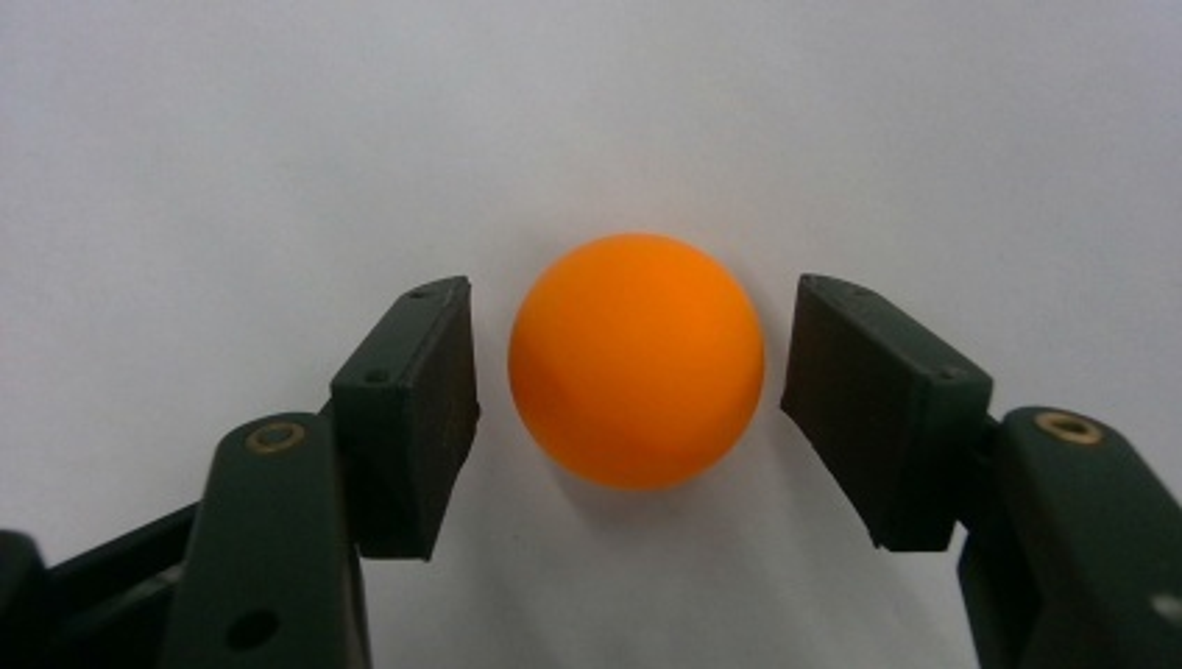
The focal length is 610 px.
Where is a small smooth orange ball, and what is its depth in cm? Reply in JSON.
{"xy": [636, 341], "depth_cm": 8.2}
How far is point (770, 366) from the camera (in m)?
0.12
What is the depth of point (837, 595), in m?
0.11
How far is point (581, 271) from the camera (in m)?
0.09
